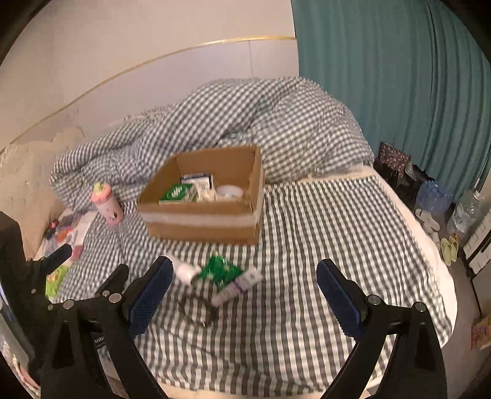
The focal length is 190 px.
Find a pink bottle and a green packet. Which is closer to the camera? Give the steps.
Pink bottle: pixel (107, 206), depth: about 49.6 cm
Green packet: pixel (219, 272), depth: about 35.6 cm
Comparison: 35.6 < 49.6
Answer: green packet
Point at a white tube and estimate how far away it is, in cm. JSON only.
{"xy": [238, 287], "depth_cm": 34.3}
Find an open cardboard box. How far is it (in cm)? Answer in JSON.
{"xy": [202, 230], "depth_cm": 38.8}
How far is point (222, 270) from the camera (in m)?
0.359
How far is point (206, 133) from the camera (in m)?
0.498
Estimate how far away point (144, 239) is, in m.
0.470
